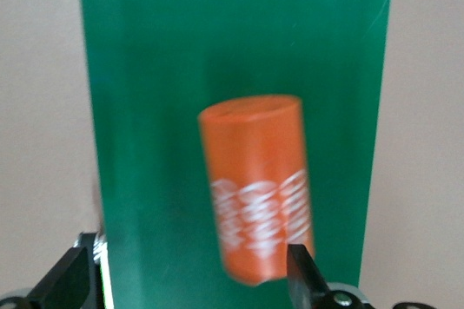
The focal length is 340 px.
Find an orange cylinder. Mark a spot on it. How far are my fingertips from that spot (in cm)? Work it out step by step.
Where the fingertips would meet: at (190, 253), depth ≈ 16.4 cm
Orange cylinder: at (258, 187), depth ≈ 15.7 cm
Ahead = object depth − fingertip depth = 15.7 − 16.4 = -0.7 cm
Right of the fingertips ≈ 3.2 cm
Down from the fingertips ≈ -3.4 cm
Total distance = √(ahead² + right² + down²) = √((-0.7)² + 3.2² + (-3.4)²) = 4.7 cm
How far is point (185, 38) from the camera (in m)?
0.160
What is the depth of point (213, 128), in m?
0.157
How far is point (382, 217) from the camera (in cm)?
27.9
